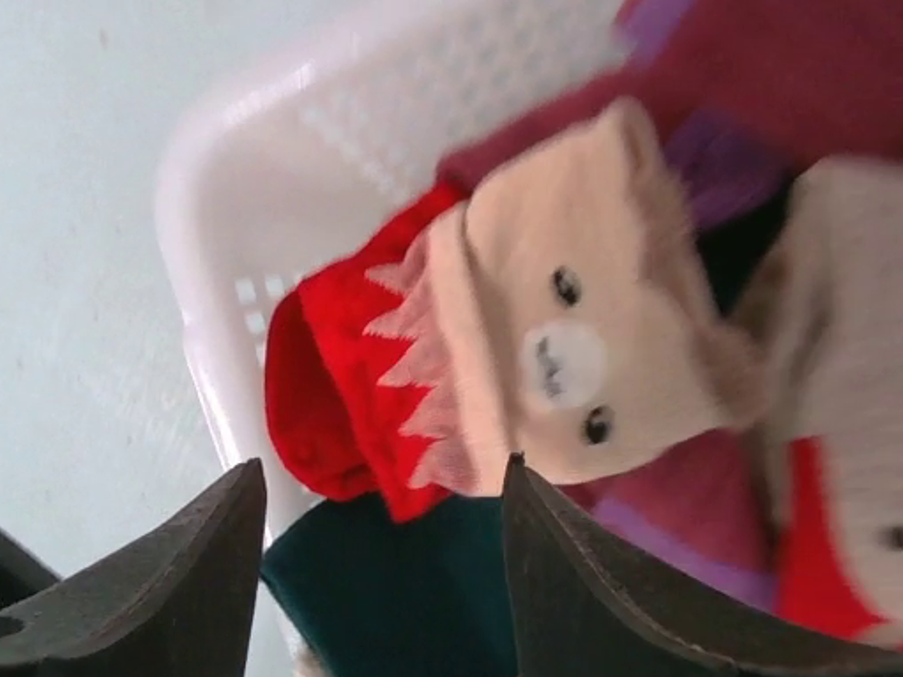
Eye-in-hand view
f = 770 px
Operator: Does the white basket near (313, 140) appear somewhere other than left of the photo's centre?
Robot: no
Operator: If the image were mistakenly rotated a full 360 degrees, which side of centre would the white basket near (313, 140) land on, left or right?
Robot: left
